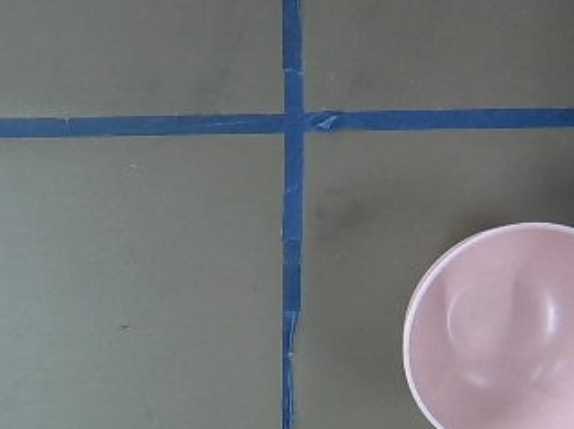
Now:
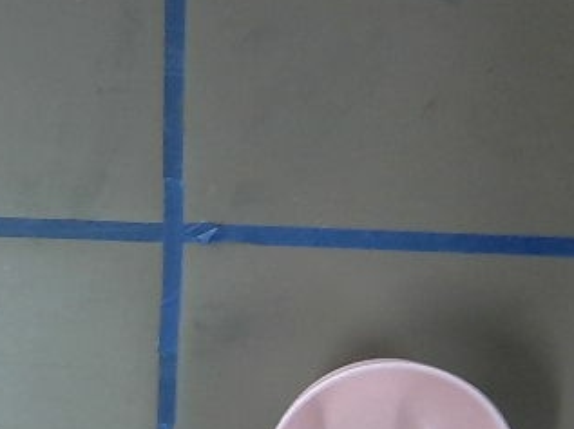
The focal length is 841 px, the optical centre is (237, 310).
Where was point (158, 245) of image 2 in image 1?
[280, 135]
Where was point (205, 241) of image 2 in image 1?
[325, 129]
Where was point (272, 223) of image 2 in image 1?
[390, 107]
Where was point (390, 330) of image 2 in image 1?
[504, 205]
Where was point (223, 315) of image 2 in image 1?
[345, 201]
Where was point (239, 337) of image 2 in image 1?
[361, 221]
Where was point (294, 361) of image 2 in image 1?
[413, 241]
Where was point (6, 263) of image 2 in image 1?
[134, 161]
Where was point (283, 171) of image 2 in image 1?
[399, 54]
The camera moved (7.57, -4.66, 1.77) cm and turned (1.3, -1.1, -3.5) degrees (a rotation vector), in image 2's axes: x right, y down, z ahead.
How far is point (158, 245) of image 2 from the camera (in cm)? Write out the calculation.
In image 1: (280, 135)
Lens distortion: small
With the camera's turn undone = (280, 135) rotated by (-1.3, 1.1, 3.5) degrees = (306, 158)
Disparity in x = 306 - 158 = 148 px
Pixels from centre = 306 - 237 = 69 px
Depth = (focal length × move right - pixels from centre × move ahead) / disparity = (841 × 7.57 - 69 × 1.77) / 148 = (6366.37 - 122.13) / 148 = 6244.24 / 148 = 42.2 cm
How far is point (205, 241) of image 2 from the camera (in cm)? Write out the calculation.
In image 1: (325, 129)
Lens distortion: small
With the camera's turn undone = (325, 129) rotated by (-1.3, 1.1, 3.5) degrees = (351, 155)
Disparity in x = 351 - 205 = 146 px
Pixels from centre = 351 - 237 = 114 px
Depth = (focal length × move right - pixels from centre × move ahead) / disparity = (841 × 7.57 - 114 × 1.77) / 146 = (6366.37 - 201.78) / 146 = 6164.59 / 146 = 42.2 cm
